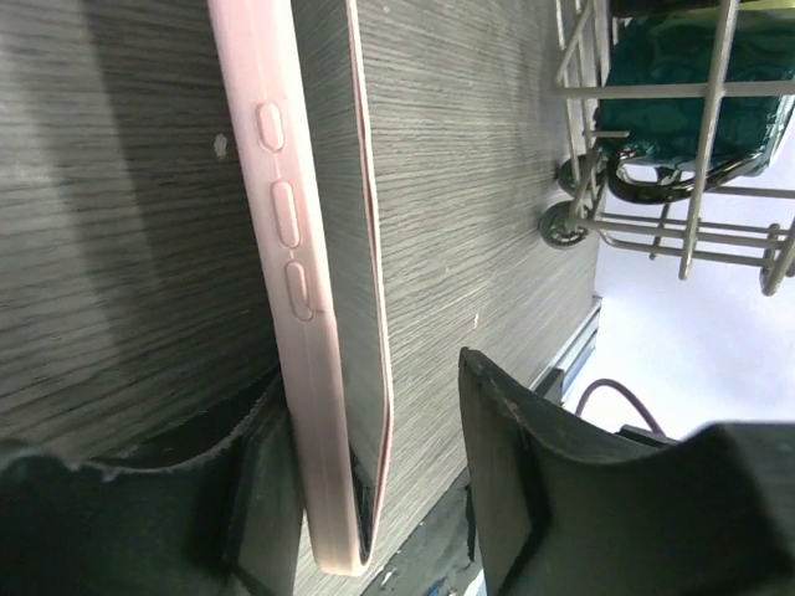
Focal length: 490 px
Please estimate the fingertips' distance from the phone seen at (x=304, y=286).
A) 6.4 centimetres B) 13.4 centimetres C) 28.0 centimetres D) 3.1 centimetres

A)

